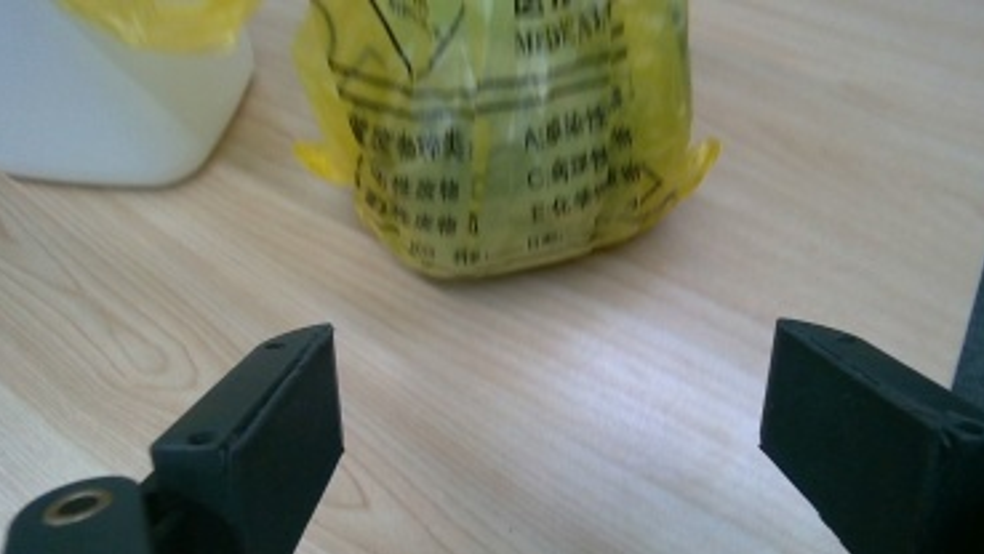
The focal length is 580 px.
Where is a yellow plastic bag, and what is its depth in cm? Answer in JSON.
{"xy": [505, 107], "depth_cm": 16.2}
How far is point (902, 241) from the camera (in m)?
0.230
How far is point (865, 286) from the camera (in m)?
0.218
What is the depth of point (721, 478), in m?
0.179
